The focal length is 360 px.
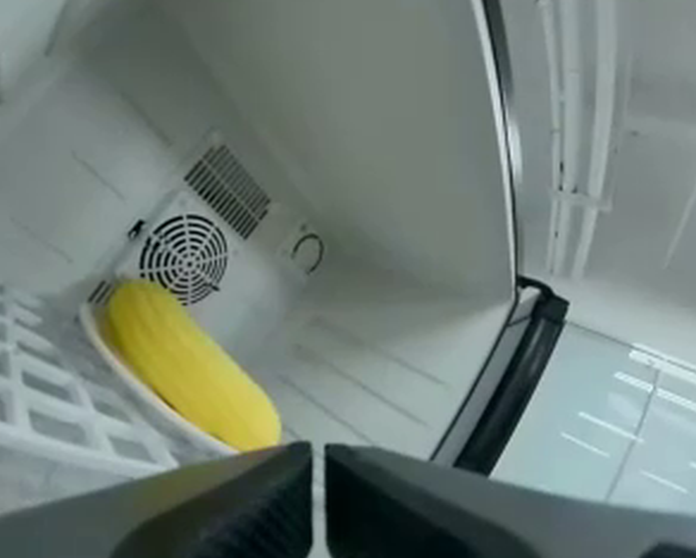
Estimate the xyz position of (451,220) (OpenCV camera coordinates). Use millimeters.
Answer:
(77, -43, 261)

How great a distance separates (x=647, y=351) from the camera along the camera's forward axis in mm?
2211

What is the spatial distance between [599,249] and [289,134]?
3011 mm

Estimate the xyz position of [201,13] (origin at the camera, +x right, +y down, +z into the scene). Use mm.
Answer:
(-90, -168, 183)

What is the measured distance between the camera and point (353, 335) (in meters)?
0.360

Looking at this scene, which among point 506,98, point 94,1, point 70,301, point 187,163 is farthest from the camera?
point 187,163

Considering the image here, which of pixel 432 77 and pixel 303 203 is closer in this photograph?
pixel 432 77

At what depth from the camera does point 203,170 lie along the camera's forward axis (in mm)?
259

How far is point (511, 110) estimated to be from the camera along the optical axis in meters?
0.175

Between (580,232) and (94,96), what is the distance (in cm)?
264.1

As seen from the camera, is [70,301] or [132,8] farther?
[70,301]

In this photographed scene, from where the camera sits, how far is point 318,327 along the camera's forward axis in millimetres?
379

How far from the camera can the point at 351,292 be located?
0.386 meters

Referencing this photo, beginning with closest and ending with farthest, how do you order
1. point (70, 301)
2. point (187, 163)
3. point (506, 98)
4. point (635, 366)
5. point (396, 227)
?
point (506, 98) → point (70, 301) → point (187, 163) → point (396, 227) → point (635, 366)

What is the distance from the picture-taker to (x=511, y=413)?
0.292 m

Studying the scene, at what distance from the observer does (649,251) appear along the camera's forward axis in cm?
235.8

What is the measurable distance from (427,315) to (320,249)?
0.440 ft

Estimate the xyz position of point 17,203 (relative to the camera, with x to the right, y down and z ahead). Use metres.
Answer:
(-0.201, -0.045, 0.167)

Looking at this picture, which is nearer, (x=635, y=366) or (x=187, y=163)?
(x=187, y=163)

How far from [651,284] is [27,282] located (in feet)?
10.729

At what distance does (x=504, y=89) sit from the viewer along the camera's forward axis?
159 millimetres

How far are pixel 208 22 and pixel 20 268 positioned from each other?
0.201m

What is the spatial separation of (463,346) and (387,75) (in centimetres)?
23.3
